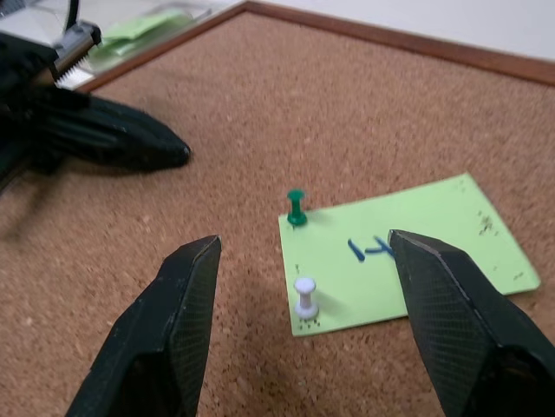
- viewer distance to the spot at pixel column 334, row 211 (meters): 0.137
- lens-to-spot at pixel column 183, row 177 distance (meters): 0.169
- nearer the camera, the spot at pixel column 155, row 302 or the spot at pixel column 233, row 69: spot at pixel column 155, row 302
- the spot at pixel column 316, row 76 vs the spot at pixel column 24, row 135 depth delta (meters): 0.045
